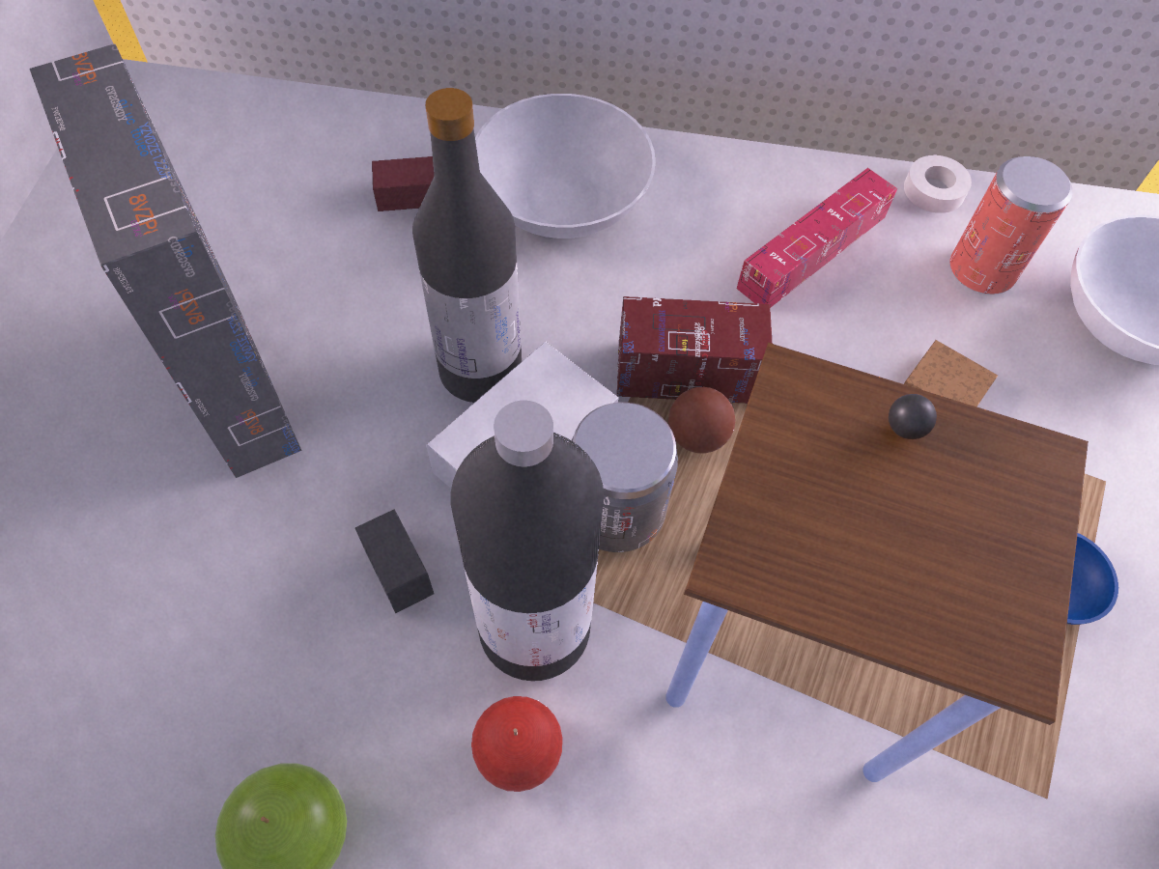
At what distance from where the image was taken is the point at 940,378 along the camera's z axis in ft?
2.771

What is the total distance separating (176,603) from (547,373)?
0.349 meters

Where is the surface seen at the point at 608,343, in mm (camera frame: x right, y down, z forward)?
(27, -85, 882)

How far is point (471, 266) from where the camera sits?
0.686m

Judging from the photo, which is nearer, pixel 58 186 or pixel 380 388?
pixel 380 388

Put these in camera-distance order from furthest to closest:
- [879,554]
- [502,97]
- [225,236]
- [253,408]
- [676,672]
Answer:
[502,97], [225,236], [253,408], [676,672], [879,554]

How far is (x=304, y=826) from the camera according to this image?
23.72 inches

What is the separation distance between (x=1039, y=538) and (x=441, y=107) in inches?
17.21

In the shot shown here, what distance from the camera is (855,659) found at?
73.8cm

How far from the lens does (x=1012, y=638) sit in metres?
0.485

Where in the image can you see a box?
[951,376]

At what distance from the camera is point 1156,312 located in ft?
2.987

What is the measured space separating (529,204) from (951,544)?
59.3 cm

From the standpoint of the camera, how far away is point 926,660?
478 millimetres

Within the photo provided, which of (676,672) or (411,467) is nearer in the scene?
(676,672)

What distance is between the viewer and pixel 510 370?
0.827 meters

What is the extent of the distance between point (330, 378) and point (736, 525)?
0.472 metres

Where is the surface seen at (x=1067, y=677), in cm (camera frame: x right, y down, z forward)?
(37.8, 18.8, 73.5)
